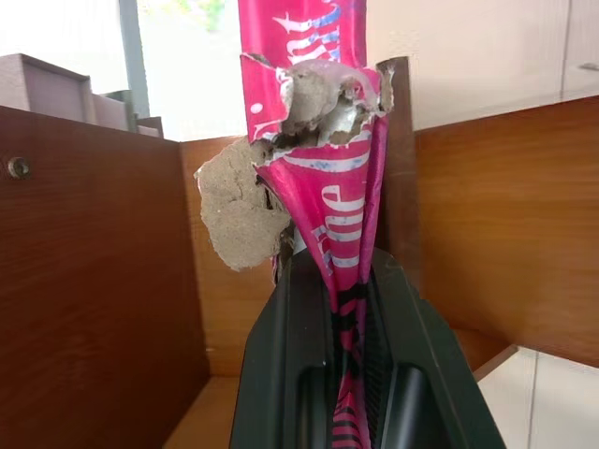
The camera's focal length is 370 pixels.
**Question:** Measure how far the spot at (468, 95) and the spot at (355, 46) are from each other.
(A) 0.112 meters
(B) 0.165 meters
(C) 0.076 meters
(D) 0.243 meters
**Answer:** D

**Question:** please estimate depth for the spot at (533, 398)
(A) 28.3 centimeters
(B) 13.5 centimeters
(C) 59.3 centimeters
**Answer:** A

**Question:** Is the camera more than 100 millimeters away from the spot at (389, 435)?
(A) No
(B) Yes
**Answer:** A

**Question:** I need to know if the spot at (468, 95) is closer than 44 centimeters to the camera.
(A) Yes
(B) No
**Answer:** A

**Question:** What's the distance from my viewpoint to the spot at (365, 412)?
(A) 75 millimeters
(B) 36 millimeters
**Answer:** A

